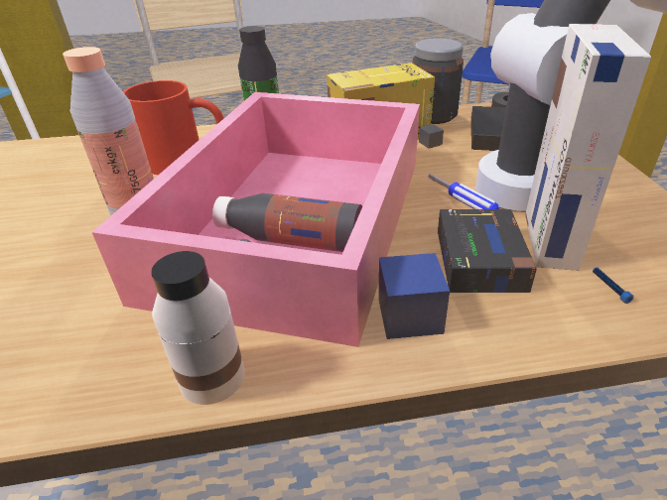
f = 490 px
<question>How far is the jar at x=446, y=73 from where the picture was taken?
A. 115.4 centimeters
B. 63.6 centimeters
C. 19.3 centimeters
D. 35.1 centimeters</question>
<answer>B. 63.6 centimeters</answer>
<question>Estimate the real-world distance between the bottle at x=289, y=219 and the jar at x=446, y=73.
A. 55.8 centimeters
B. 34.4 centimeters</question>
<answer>B. 34.4 centimeters</answer>
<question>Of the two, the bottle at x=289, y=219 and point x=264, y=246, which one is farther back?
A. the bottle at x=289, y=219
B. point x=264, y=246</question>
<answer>A. the bottle at x=289, y=219</answer>
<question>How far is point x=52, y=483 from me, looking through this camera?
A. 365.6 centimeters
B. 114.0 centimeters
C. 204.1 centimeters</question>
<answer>B. 114.0 centimeters</answer>
